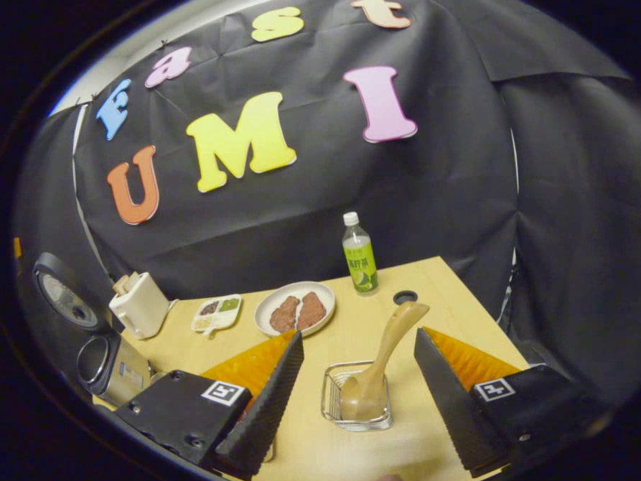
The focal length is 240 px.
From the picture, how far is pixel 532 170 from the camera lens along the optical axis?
0.470 meters

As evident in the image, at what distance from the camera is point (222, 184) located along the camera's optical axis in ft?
2.269

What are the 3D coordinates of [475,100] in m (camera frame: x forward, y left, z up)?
(0.502, -0.495, 0.548)

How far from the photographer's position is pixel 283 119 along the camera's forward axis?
2.038ft

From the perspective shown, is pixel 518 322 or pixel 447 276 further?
pixel 518 322

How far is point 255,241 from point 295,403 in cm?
56.7

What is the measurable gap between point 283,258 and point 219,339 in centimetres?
36.5

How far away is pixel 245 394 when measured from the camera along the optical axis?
6.6cm

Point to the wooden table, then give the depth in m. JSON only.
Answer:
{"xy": [451, 296], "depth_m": 0.416}

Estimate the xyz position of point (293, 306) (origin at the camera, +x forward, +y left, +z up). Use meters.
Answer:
(0.538, 0.068, -0.180)

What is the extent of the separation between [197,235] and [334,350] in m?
0.633

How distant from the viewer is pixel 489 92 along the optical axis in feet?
1.533

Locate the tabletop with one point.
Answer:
[404, 296]

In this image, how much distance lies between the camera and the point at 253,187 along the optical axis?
690 mm

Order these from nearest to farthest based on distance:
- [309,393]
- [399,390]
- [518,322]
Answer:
[399,390], [309,393], [518,322]

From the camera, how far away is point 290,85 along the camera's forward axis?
22.77 inches

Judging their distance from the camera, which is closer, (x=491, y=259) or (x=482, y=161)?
(x=482, y=161)

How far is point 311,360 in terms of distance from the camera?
376 millimetres

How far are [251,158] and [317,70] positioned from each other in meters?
0.397
